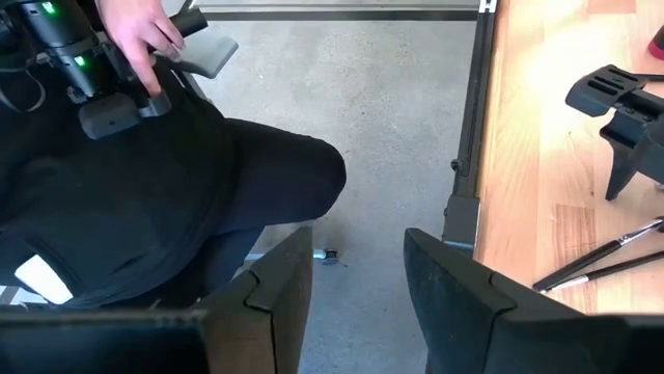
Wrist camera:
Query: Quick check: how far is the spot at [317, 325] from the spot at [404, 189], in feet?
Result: 1.9
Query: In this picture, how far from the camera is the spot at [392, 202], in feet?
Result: 4.1
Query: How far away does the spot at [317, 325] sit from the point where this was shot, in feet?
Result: 3.7
